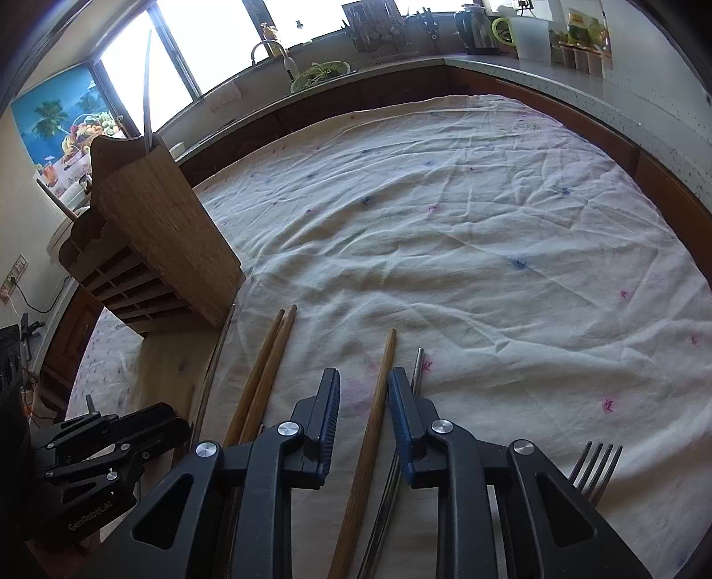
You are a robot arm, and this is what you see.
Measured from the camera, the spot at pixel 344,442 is 11.5 centimeters away.
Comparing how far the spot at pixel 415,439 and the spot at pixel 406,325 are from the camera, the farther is the spot at pixel 406,325.
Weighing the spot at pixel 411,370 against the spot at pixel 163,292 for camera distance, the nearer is the spot at pixel 411,370.
